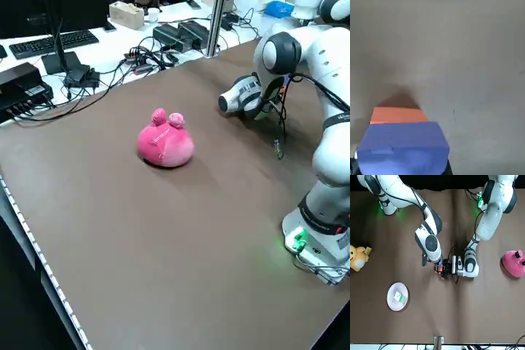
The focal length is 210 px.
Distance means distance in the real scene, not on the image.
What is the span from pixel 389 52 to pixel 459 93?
10.3 centimetres

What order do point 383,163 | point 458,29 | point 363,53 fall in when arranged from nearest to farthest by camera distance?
point 383,163 → point 363,53 → point 458,29

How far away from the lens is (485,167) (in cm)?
29.9

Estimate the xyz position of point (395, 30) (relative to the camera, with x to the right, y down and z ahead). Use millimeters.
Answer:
(-50, -68, 246)

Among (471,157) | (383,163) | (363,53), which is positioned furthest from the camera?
(471,157)

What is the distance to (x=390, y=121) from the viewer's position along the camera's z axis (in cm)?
20.2

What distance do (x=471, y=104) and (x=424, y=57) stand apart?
3.47 inches

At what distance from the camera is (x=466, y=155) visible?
0.290 meters

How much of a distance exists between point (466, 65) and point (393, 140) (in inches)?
6.46

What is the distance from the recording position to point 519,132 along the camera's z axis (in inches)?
11.90

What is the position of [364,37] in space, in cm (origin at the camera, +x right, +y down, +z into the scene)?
(-8.5, -5.8, 23.9)

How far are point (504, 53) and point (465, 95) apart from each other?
0.073 meters

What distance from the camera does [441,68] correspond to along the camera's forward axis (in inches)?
10.42

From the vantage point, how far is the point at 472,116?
0.283 metres

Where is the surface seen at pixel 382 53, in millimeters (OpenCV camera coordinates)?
(-65, -41, 246)

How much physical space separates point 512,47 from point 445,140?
191mm

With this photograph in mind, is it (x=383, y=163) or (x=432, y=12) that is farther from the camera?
(x=432, y=12)

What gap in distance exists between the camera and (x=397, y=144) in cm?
12.9

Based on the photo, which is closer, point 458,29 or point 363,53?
point 363,53

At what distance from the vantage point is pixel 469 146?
28.9 cm

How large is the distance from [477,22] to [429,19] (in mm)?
60

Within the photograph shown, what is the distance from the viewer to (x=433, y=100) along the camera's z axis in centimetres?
26.8
